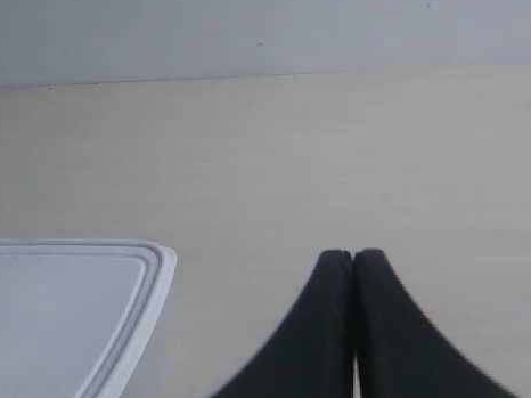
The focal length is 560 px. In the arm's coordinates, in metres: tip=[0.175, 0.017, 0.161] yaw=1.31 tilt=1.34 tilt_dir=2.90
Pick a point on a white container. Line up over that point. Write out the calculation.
White container: at (63, 329)
Where the gripper would land: below the picture
Offset right in the picture ≈ -0.152 m
Offset up in the picture ≈ 0.107 m
Picture right, in the arm's axes = (cos(yaw), sin(yaw)) = (cos(1.31), sin(1.31)) = (0.258, 0.966)
Picture up, in the arm's axes = (-sin(yaw), cos(yaw)) = (-0.966, 0.258)
Move = offset right × picture right + offset up × picture up = -0.152 × (0.258, 0.966) + 0.107 × (-0.966, 0.258) = (-0.143, -0.119) m
Goal = tip + move = (0.175, 0.017) + (-0.143, -0.119) = (0.032, -0.102) m
Distance to move = √((-0.143)² + (-0.119)²) = 0.186 m
Lined up to begin with (within 0.02 m)? 0.186 ≥ 0.02, so no
